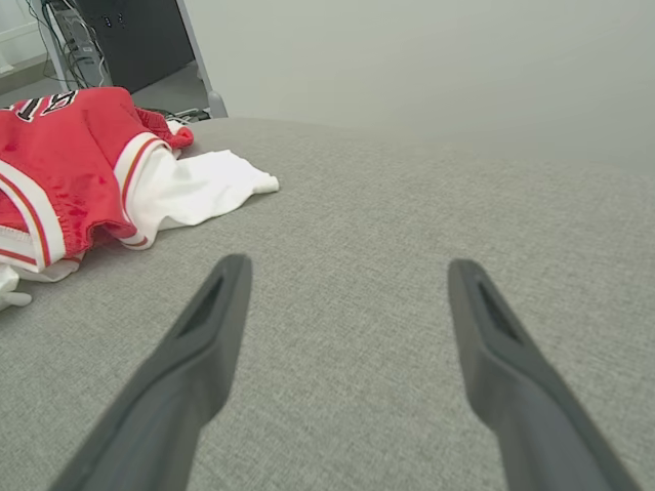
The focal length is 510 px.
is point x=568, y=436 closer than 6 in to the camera yep
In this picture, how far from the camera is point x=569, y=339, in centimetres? around 21.1 cm
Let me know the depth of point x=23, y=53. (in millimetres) around 3362 mm
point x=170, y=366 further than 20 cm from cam nope
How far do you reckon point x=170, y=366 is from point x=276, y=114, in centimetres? around 96.4 cm
